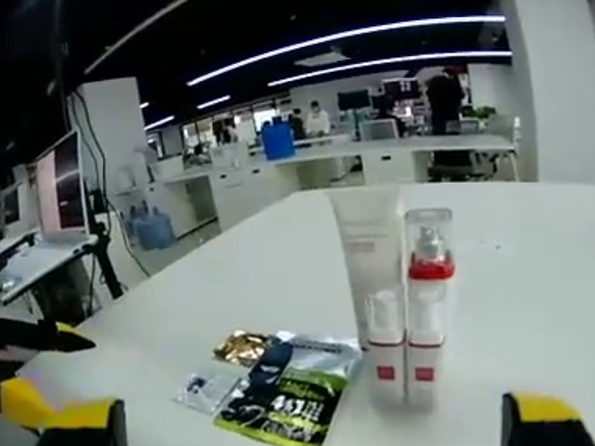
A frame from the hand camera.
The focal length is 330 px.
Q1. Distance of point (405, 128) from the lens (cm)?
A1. 372.9 cm

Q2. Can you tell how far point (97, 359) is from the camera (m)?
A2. 0.404 m

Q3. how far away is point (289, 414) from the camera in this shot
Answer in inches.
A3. 10.5 in

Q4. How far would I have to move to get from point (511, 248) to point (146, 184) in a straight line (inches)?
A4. 153.1 in

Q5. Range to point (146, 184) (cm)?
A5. 365.3 cm

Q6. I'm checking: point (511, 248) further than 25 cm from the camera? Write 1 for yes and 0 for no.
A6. 1

